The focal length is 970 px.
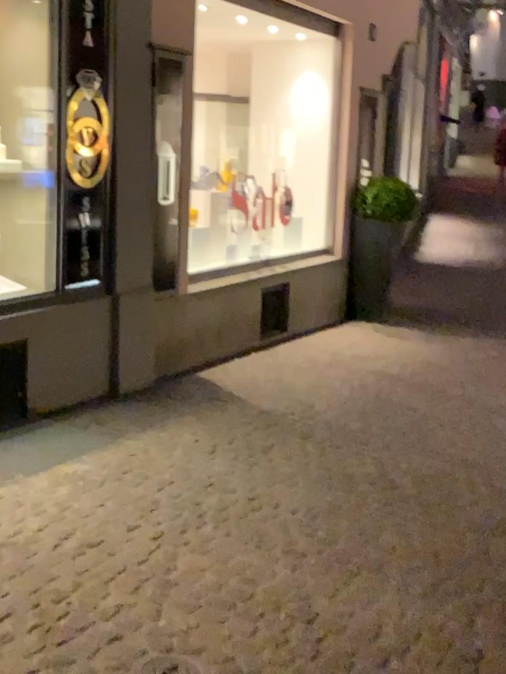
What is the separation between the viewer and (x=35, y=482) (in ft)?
13.1

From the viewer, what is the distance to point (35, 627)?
9.21 ft

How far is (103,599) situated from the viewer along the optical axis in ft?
9.96

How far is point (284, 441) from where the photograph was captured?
4.95 metres

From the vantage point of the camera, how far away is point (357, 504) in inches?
165

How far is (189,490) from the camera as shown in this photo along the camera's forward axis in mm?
4102

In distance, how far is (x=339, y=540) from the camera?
3.76 meters

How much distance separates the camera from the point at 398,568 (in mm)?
3579

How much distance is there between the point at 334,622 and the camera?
307 centimetres
